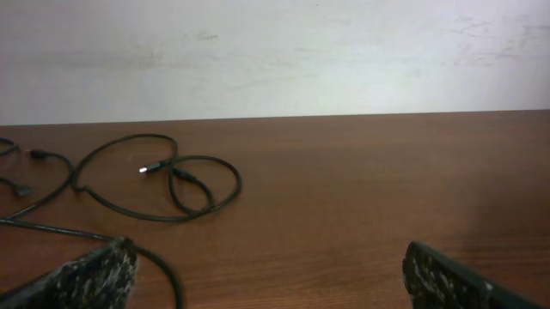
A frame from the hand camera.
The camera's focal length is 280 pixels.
Out of point (186, 199) and point (357, 154), closest to the camera is point (186, 199).
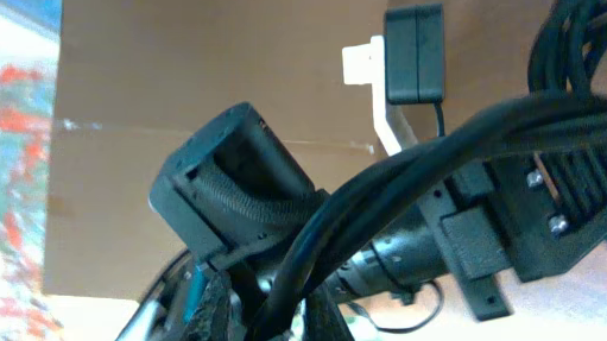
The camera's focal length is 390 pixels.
Out of point (64, 178) and point (223, 162), closest to the camera is point (223, 162).
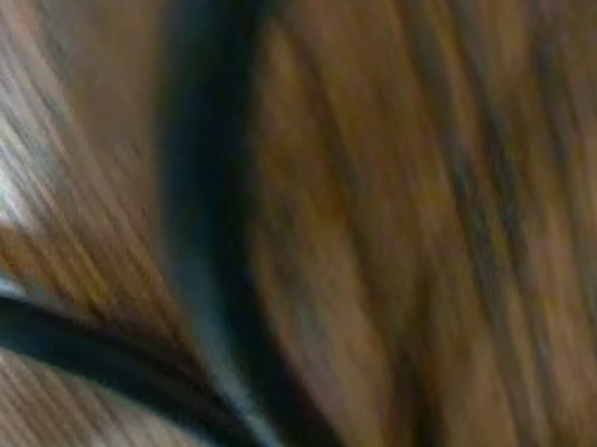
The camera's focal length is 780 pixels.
Out of point (58, 393) and point (457, 117), closest to the camera is point (457, 117).
